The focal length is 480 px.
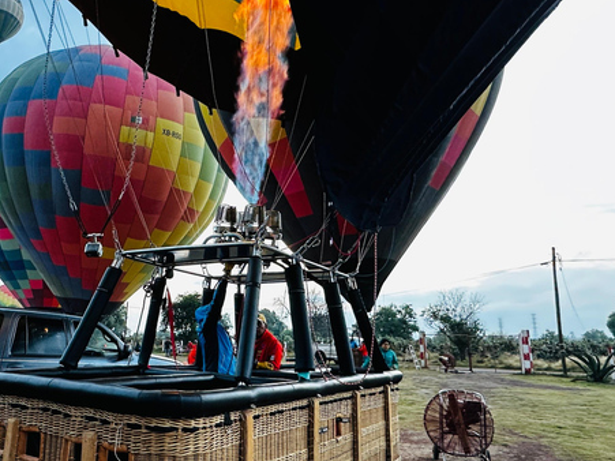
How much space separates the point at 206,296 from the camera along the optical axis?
13.9 feet

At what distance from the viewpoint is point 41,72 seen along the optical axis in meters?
15.9

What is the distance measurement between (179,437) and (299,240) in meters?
8.57

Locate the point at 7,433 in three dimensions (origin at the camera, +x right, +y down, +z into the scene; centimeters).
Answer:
(-174, 117, 274)

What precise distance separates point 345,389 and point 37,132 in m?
14.8

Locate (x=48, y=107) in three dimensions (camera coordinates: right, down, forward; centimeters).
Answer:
(-772, -365, 1446)

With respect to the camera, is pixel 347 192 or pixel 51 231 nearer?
pixel 347 192

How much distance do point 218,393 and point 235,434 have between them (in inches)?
11.4

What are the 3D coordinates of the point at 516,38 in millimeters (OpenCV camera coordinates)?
(1513, -1386, 3565)

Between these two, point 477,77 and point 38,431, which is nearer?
point 38,431

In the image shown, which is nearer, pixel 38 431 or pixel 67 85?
pixel 38 431

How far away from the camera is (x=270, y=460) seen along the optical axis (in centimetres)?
277

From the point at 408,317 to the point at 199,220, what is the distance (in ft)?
114

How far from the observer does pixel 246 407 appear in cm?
256

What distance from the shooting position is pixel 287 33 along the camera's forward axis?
20.0ft

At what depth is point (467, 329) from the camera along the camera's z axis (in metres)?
35.8

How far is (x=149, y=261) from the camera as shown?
3.56m

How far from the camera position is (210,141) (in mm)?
12121

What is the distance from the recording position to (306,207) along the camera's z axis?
10320 mm

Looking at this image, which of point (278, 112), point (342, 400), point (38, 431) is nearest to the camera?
point (38, 431)

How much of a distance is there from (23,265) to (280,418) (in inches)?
842

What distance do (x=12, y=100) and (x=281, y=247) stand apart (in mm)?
15932

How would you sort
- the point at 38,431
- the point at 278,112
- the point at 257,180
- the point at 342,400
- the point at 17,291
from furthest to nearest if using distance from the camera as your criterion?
the point at 17,291, the point at 257,180, the point at 278,112, the point at 342,400, the point at 38,431
